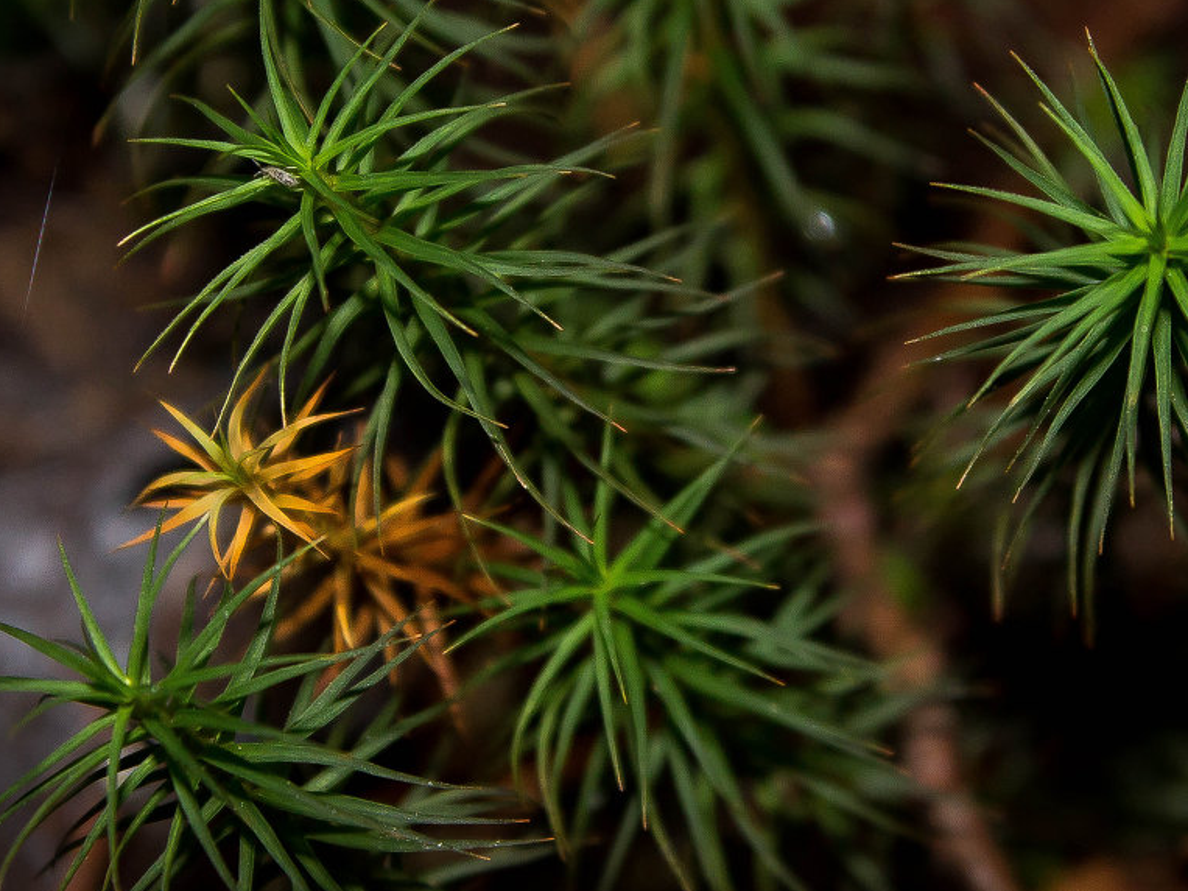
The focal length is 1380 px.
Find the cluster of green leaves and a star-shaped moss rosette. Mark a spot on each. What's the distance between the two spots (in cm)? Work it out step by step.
Cluster of green leaves: pixel (394, 248), depth ≈ 4.9 cm
Star-shaped moss rosette: pixel (1157, 313), depth ≈ 4.9 cm
Offset in the image plane ≈ 2.7 cm
Depth offset = 4.9 - 4.9 = 0.0 cm
Total distance = √(offset in the image plane² + depth offset²) = √(2.7² + 0.0²) = 2.7 cm
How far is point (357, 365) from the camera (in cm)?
5.5
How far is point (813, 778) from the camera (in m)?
0.062
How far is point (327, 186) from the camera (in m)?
0.048
